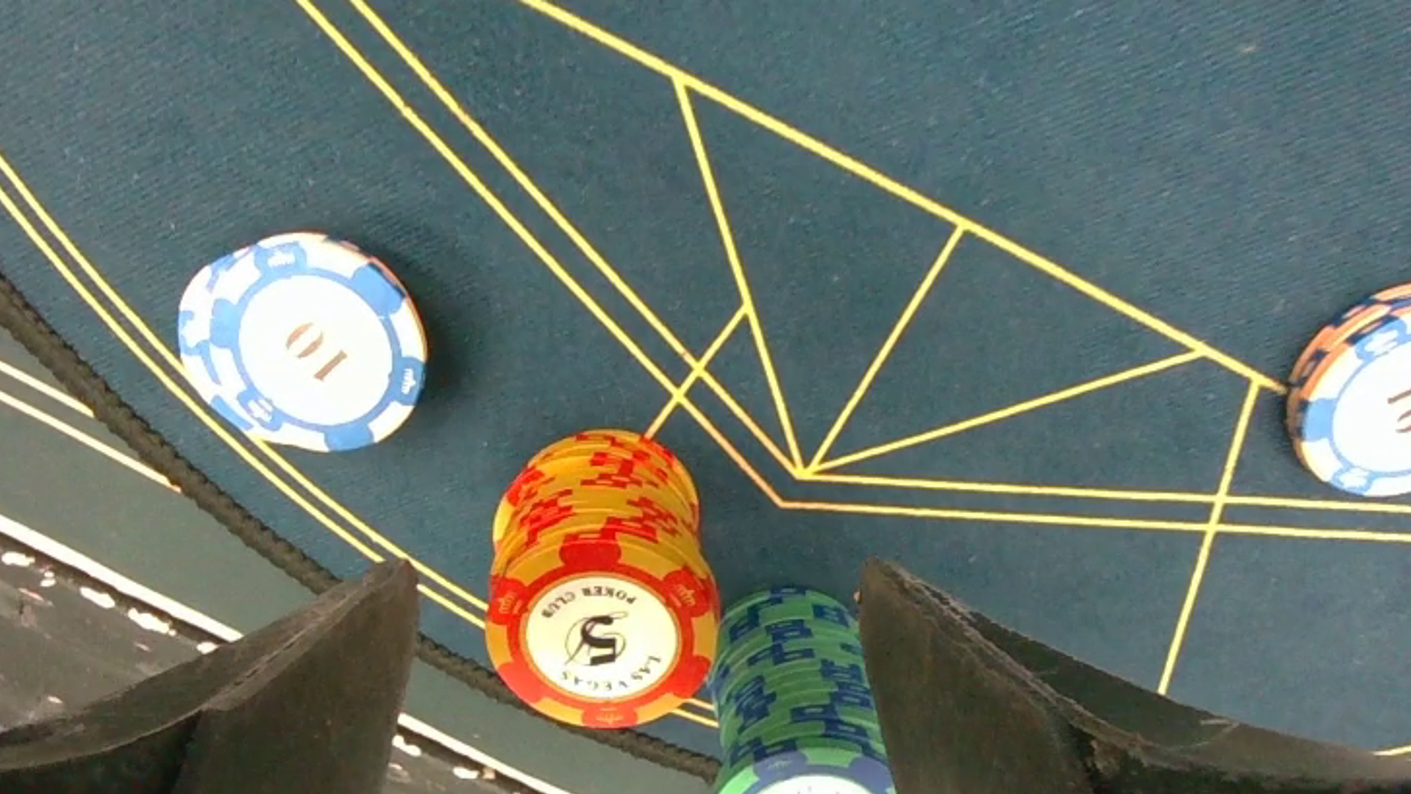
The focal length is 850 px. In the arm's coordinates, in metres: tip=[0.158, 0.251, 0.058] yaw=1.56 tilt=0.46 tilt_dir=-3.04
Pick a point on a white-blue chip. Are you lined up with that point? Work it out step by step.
White-blue chip: at (303, 338)
Spot straight below the gripper: (631, 626)
Offset right in the image ≈ -0.061 m
Offset up in the image ≈ 0.045 m
Image right, in the arm's axes = (cos(yaw), sin(yaw)) = (cos(1.56), sin(1.56)) = (0.011, 1.000)
Image up, in the arm's axes = (-sin(yaw), cos(yaw)) = (-1.000, 0.011)
Move = offset right * image right + offset up * image up = -0.061 * (0.011, 1.000) + 0.045 * (-1.000, 0.011) = (-0.046, -0.061) m
Target = tip + move = (0.158, 0.251) + (-0.046, -0.061) = (0.112, 0.190) m
Distance to move = sqrt((-0.046)^2 + (-0.061)^2) = 0.076 m
Lined up (within 0.02 m)? 0.076 >= 0.02, so no
